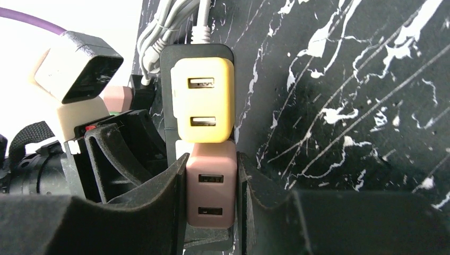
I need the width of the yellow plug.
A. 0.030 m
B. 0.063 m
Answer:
A
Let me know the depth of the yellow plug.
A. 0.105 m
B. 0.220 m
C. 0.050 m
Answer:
A
